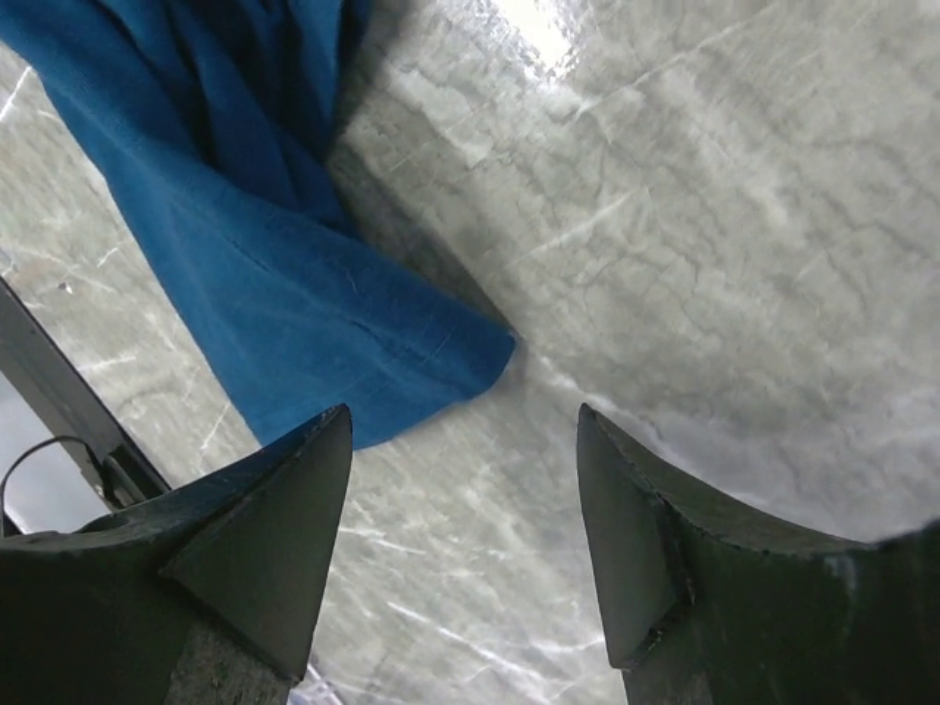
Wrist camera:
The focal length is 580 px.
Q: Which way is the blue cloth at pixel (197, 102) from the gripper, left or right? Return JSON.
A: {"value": "left"}
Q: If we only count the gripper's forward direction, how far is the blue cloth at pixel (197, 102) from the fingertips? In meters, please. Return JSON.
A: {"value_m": 0.053}
